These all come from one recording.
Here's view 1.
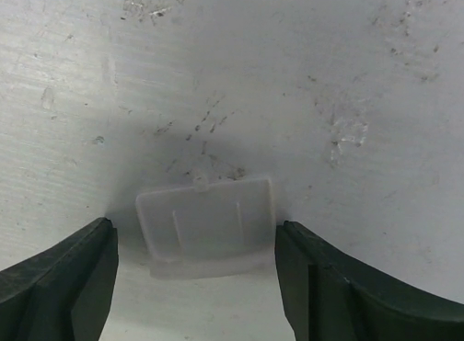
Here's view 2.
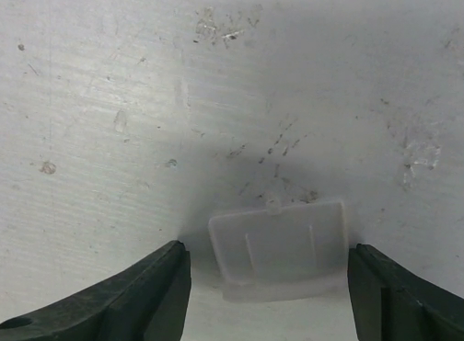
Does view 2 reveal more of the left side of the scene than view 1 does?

yes

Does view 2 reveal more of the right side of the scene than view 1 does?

no

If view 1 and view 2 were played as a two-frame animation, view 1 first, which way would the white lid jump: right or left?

right

